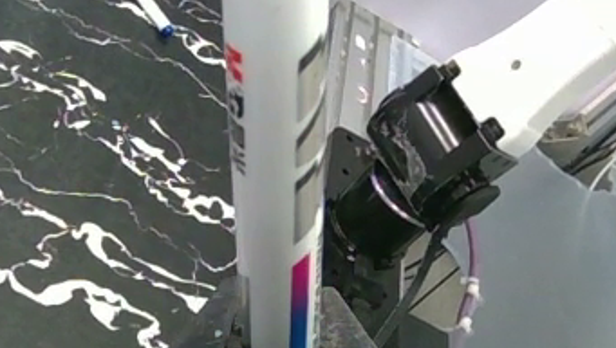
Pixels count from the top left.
Which of these is closer to the viewer: point [421, 24] or point [439, 255]?
(A) point [421, 24]
(B) point [439, 255]
B
what is distance between point [123, 323] and point [439, 255]
(A) 10.9 in
(B) 5.3 in
(C) 2.6 in
(D) 22.1 in
A
Camera distance of point [199, 269]?
(A) 19.1 in
(B) 13.6 in
A
What's the 3D distance point [360, 107] to point [421, 24]?
(A) 12.7 in
(B) 27.0 in
(C) 2.8 in
(D) 5.9 in
D
What's the distance to point [443, 197] from the camera position?
(A) 12.4 in
(B) 5.2 in
(C) 19.3 in
(D) 8.0 in
C
Straight-line distance, point [51, 125] to point [443, 197]?
(A) 9.9 in
(B) 6.1 in
A
Estimate depth: point [360, 107].
(A) 18.4 in
(B) 27.0 in
B
